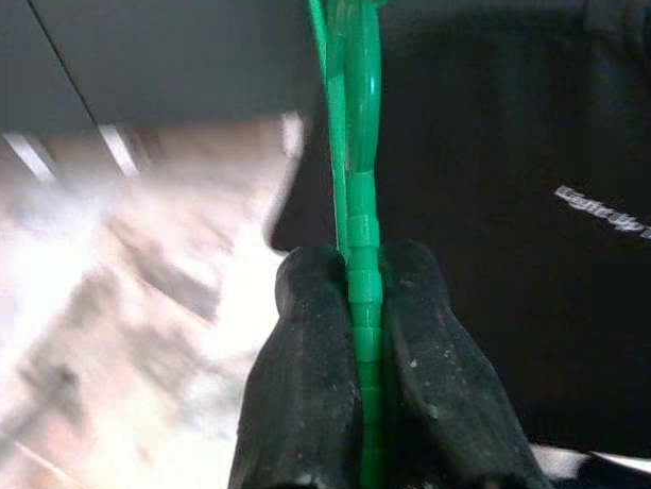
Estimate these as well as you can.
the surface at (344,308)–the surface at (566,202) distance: 20.6 cm.
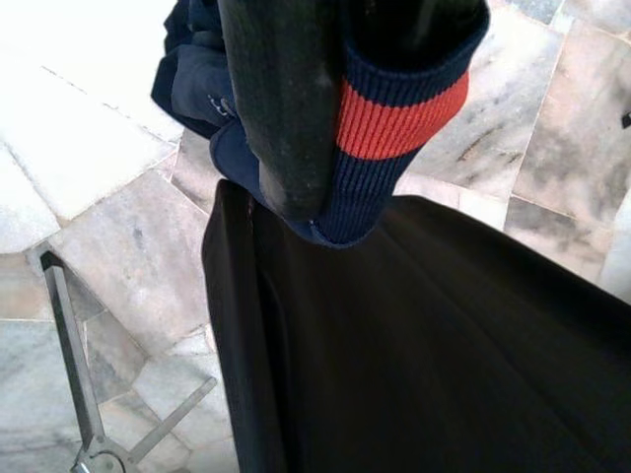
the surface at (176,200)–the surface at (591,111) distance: 80.9 cm.
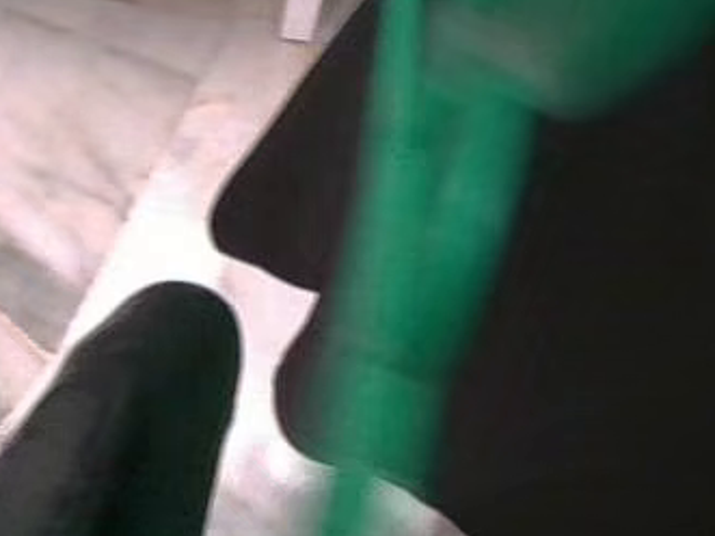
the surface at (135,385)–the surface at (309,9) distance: 92.3 cm.
